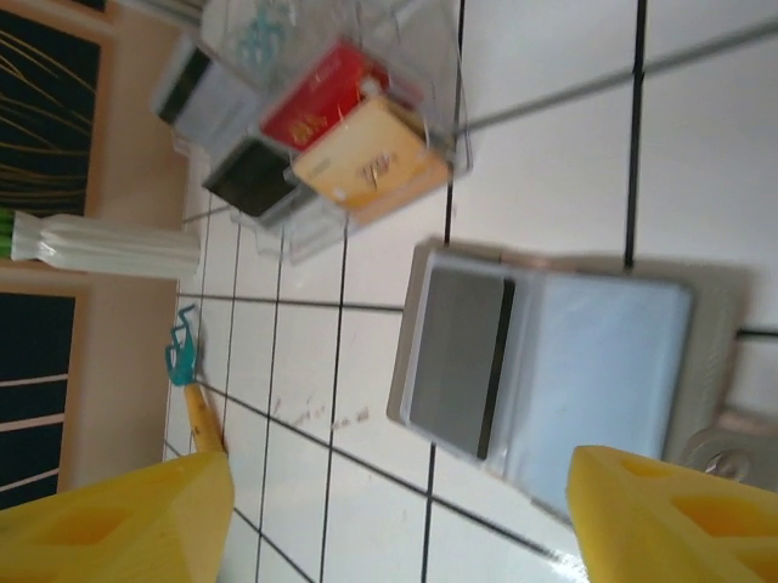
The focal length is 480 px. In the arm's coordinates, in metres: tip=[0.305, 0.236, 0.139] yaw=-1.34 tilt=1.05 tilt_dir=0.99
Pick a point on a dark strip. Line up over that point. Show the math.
Dark strip: at (192, 73)
Going straight down, the gripper lands at: (657, 437)
Gap right in the image ≈ -0.202 m
Gap up in the image ≈ 0.217 m
Image right, in the arm's axes = (cos(yaw), sin(yaw)) = (cos(-1.34), sin(-1.34)) = (0.229, -0.973)
Image up, in the arm's axes = (-sin(yaw), cos(yaw)) = (0.973, 0.229)
Move = gap right * image right + gap up * image up = -0.202 * (0.229, -0.973) + 0.217 * (0.973, 0.229) = (0.165, 0.246) m
Target = tip + move = (0.305, 0.236) + (0.165, 0.246) = (0.470, 0.482) m
Length of the move = sqrt(0.165^2 + 0.246^2) = 0.296 m
Lined up before moving (within 0.02 m)? 0.296 >= 0.02, so no
